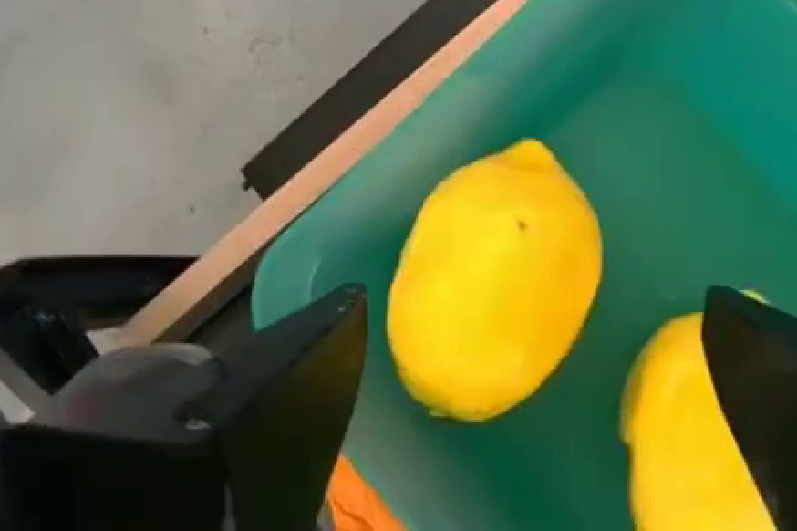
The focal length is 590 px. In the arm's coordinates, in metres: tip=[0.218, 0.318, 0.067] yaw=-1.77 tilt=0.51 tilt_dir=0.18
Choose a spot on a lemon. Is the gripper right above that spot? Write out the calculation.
Lemon: pixel (495, 283)
Going straight down, the gripper lands at: (556, 306)
Error right in the image ≈ -0.013 m
Error up in the image ≈ 0.005 m
Image right, in the arm's axes = (cos(yaw), sin(yaw)) = (cos(-1.77), sin(-1.77)) = (-0.198, -0.980)
Image up, in the arm's axes = (-sin(yaw), cos(yaw)) = (0.980, -0.198)
Move = error right · image right + error up · image up = -0.013 · (-0.198, -0.980) + 0.005 · (0.980, -0.198) = (0.007, 0.012) m
Goal = tip + move = (0.218, 0.318) + (0.007, 0.012) = (0.225, 0.330) m
Distance to move = √(0.007² + 0.012²) = 0.014 m
Lined up (within 0.02 m)? 0.014 < 0.02, so yes
